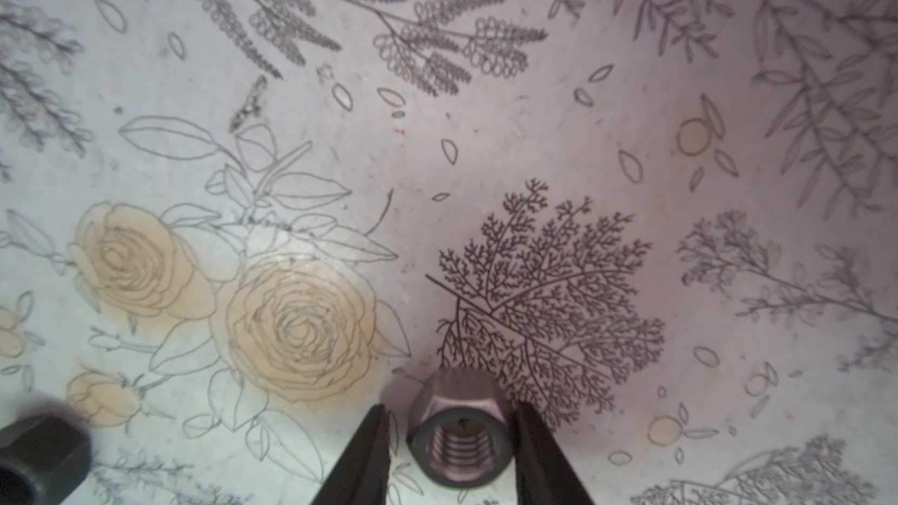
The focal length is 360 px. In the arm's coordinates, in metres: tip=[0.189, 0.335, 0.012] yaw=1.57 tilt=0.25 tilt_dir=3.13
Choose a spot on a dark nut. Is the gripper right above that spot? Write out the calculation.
Dark nut: pixel (460, 441)
Going straight down, the gripper lands at: (454, 429)
Offset right in the image ≈ 0.001 m
Offset up in the image ≈ -0.002 m
Image right, in the arm's axes = (cos(yaw), sin(yaw)) = (cos(1.57), sin(1.57)) = (0.001, 1.000)
Image up, in the arm's axes = (-sin(yaw), cos(yaw)) = (-1.000, 0.001)
Move = offset right * image right + offset up * image up = 0.001 * (0.001, 1.000) + (-0.002) * (-1.000, 0.001) = (0.002, 0.001) m
New position = tip + move = (0.189, 0.335) + (0.002, 0.001) = (0.191, 0.336) m
Distance to move = sqrt(0.002^2 + 0.001^2) = 0.002 m
Lined up (within 0.02 m)? 0.002 < 0.02, so yes
